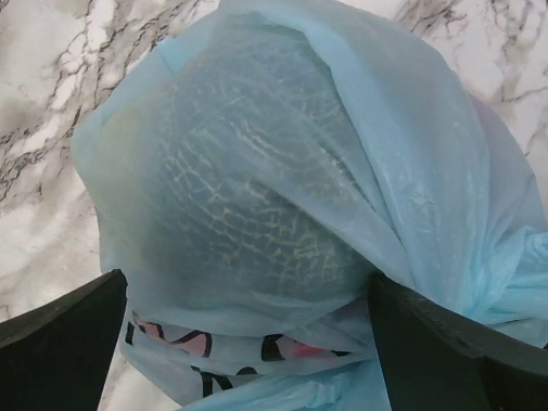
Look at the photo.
The photo places point (87, 231) at a depth of twenty-seven centimetres.
The photo places point (34, 104) at a depth of twenty-six centimetres.
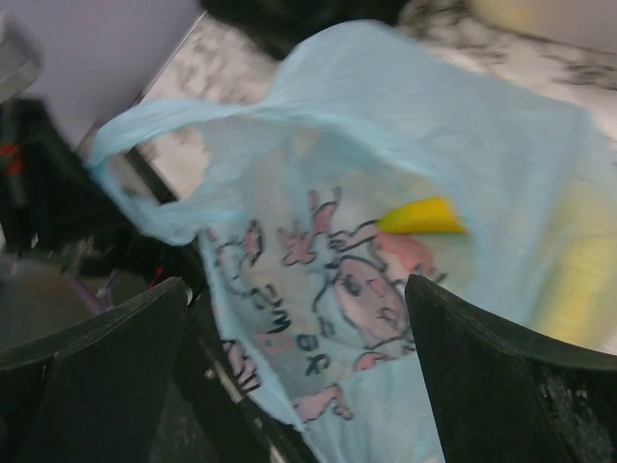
The photo places point (223, 172) at a depth of twenty-eight centimetres.
The photo places point (385, 300) at a depth of thirty-seven centimetres.
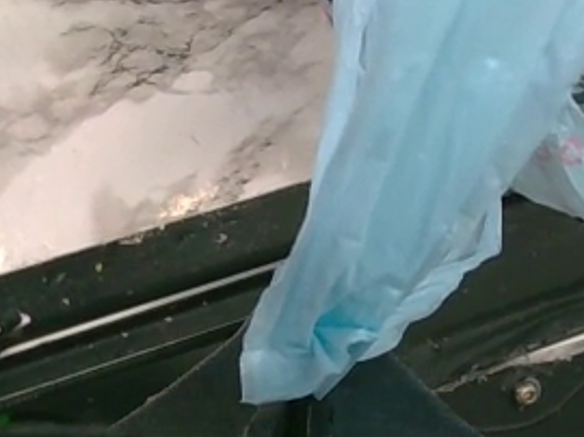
The photo places point (165, 152) at a depth of twenty-nine centimetres.
The photo places point (362, 407) at a depth of nine centimetres.
